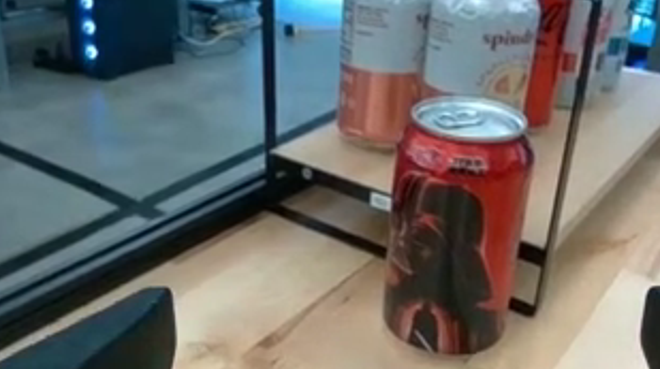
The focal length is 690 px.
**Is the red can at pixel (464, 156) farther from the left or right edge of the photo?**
left

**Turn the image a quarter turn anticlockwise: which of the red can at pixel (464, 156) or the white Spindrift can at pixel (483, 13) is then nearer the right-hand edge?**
the red can

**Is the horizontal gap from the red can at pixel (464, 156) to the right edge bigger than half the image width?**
no

